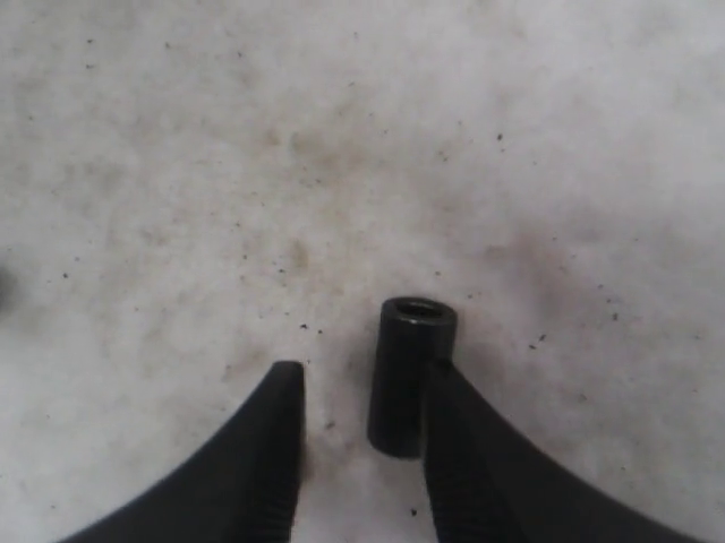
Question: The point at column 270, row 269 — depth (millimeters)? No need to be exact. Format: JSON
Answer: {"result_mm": 142}

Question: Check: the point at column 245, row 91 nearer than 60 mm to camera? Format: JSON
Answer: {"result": false}

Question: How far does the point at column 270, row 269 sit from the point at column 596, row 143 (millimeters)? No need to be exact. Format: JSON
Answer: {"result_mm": 84}

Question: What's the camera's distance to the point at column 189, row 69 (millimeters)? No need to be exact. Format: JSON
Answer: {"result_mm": 136}

